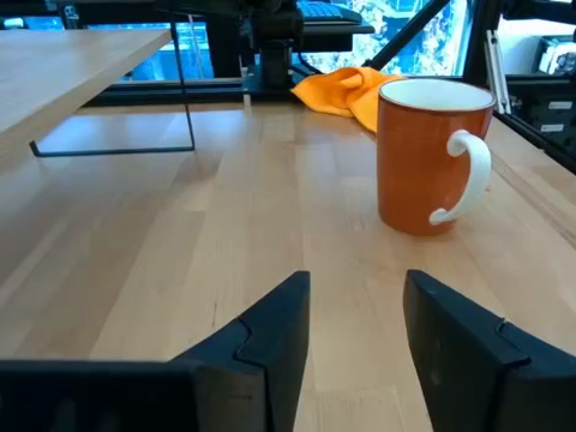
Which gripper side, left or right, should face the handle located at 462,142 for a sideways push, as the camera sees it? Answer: right
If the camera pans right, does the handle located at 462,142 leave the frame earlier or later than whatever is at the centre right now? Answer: later
